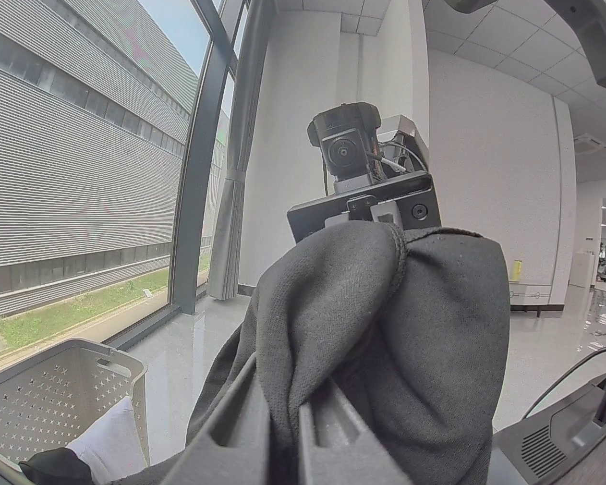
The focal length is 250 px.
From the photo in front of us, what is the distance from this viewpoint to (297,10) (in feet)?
6.190

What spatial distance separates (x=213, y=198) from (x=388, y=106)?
159.1 cm

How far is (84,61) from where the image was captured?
520mm

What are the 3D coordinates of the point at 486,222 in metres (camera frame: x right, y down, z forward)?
(1.938, -0.181, 2.318)

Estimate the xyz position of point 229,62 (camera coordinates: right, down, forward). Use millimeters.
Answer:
(-485, -1239, 1410)

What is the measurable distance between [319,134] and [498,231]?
2960mm

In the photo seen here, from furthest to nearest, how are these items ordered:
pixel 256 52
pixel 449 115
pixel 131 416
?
pixel 449 115 → pixel 256 52 → pixel 131 416

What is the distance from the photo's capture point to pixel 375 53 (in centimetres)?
212.1

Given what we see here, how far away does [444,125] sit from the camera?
2.247 meters

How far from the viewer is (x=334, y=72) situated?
1963 millimetres

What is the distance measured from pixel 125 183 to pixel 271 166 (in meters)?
1.271

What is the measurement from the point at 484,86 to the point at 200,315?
3.665 meters

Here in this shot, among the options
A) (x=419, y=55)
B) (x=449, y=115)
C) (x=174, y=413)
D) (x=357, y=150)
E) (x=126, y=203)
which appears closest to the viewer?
(x=357, y=150)

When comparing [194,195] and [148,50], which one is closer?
[148,50]

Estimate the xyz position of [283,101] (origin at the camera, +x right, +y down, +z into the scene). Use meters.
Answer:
(-0.158, -1.232, 1.974)

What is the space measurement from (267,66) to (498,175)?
264.1 cm

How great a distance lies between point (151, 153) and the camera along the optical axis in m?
1.096

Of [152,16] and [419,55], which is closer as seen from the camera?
[152,16]

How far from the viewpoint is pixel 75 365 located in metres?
0.447

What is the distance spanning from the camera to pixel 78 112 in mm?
575

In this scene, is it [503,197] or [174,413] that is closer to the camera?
[174,413]

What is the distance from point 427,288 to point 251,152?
2123 mm

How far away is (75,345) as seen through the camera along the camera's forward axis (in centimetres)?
45.2
